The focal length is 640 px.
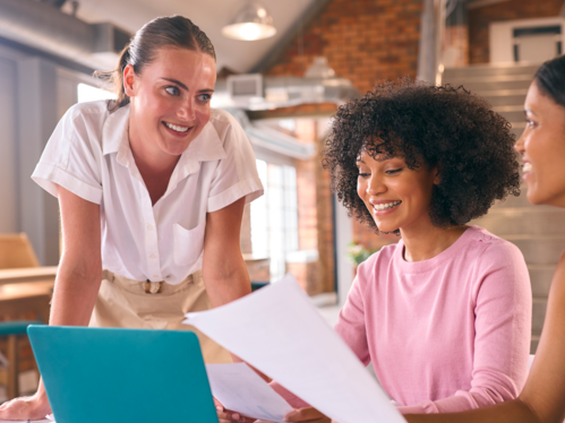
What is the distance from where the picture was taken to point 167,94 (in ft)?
4.64

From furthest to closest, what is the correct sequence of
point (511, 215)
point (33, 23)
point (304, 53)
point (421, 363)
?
1. point (304, 53)
2. point (33, 23)
3. point (511, 215)
4. point (421, 363)

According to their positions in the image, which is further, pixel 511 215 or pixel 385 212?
pixel 511 215

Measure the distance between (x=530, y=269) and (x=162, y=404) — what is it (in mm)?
2893

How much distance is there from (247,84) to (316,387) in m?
6.36

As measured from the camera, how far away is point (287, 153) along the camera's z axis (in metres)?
9.99

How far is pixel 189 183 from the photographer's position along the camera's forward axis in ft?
5.14

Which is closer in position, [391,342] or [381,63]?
[391,342]

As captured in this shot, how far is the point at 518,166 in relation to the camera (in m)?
1.44

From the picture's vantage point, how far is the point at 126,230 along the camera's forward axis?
160 centimetres

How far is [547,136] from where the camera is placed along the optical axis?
0.80 metres

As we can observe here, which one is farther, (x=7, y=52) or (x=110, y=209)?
(x=7, y=52)

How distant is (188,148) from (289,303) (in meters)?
1.04

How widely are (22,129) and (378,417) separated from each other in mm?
5316

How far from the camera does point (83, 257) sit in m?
1.38

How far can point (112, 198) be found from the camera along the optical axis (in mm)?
1576

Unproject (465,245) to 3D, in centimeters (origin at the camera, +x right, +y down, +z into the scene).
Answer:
(36, 7, 124)

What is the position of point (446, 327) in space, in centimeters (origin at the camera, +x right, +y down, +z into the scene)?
(31, 22, 118)

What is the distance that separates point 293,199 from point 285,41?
2.84 metres

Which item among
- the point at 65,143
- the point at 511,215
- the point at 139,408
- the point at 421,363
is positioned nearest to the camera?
the point at 139,408

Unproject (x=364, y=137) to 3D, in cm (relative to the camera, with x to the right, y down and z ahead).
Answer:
(18, -16, 140)

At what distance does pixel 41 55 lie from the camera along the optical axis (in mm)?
5462

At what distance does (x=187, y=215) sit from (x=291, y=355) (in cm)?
102
